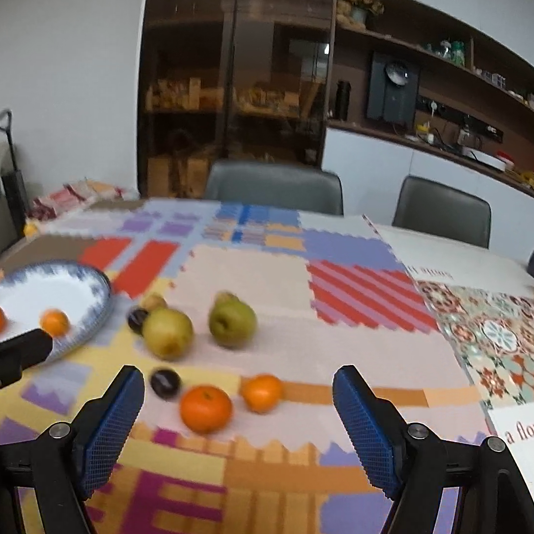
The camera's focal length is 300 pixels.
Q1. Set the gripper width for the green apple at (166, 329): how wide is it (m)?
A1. roughly 0.049 m

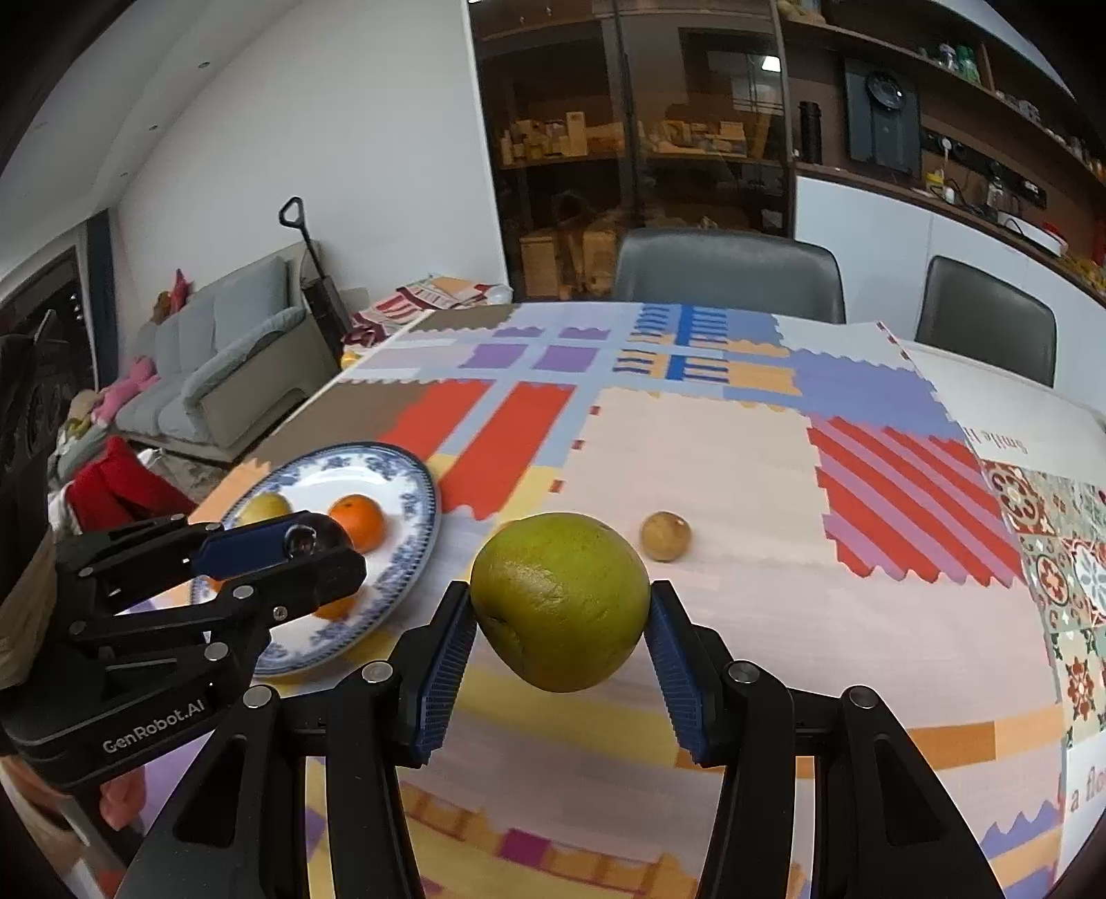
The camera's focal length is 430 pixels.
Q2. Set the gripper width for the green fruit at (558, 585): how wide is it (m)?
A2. roughly 0.045 m

